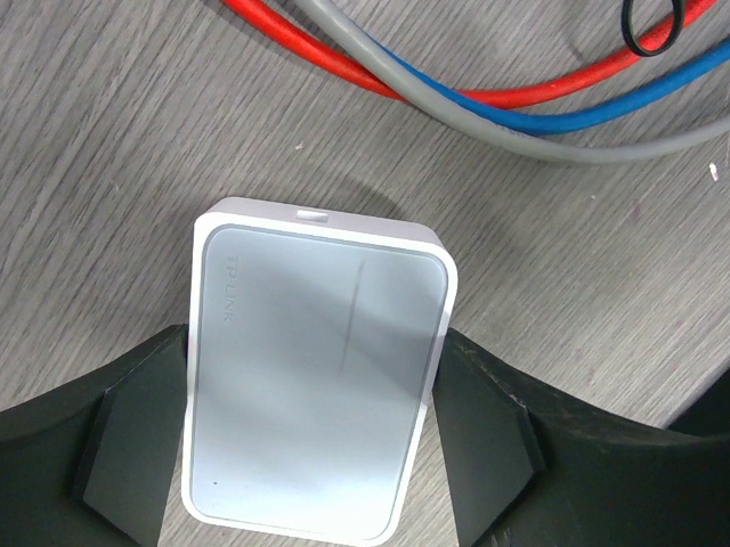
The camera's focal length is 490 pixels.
[INFO] the white switch at x=317, y=365 distance from fingertips: 14 millimetres
